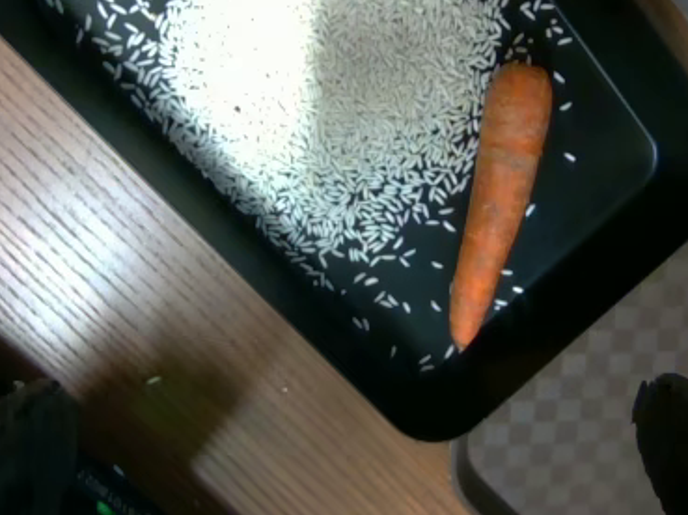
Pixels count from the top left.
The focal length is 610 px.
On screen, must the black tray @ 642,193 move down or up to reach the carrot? Up
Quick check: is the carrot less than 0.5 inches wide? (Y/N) N
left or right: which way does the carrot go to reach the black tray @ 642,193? Right
